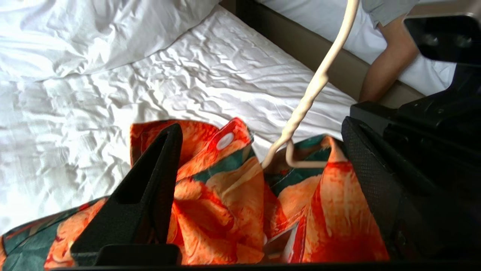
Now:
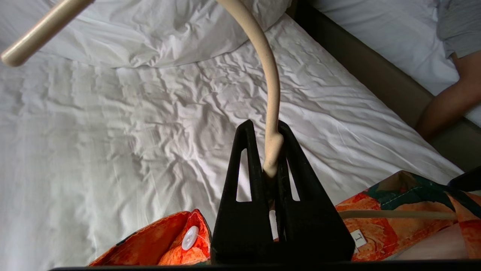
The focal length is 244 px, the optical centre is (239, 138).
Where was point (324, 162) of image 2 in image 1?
[264, 138]
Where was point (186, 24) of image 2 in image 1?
[110, 25]
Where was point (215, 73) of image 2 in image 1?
[150, 71]
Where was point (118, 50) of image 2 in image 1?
[39, 61]
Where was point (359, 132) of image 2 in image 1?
[295, 104]
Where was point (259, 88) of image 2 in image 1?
[196, 78]
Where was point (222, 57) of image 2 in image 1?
[157, 55]
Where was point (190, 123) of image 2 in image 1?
[127, 123]
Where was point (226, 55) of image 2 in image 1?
[161, 53]
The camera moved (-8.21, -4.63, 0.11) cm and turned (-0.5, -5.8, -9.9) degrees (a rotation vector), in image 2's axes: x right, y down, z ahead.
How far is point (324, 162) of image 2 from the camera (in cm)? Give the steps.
Match in image 1: (264, 138)
Lens distortion: small
Without the rotation = (264, 138) rotated by (0.5, 5.8, 9.9) degrees = (289, 142)
Disparity in x = 289 - 324 = -35 px
Pixels from centre = 289 - 239 = 50 px
Depth = (focal length * move right - pixels from centre * move ahead) / disparity = (244 * (-8.21) - 50 * 0.11) / (-35) = (-2003.24 - 5.5) / (-35) = -2008.74 / (-35) = 57.4 cm
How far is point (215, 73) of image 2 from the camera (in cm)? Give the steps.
Match in image 1: (150, 71)
Lens distortion: small
Without the rotation = (150, 71) rotated by (0.5, 5.8, 9.9) degrees = (189, 59)
Disparity in x = 189 - 215 = -26 px
Pixels from centre = 189 - 239 = -50 px
Depth = (focal length * move right - pixels from centre * move ahead) / disparity = (244 * (-8.21) - (-50) * 0.11) / (-26) = (-2003.24 - (-5.5)) / (-26) = -1997.74 / (-26) = 76.8 cm
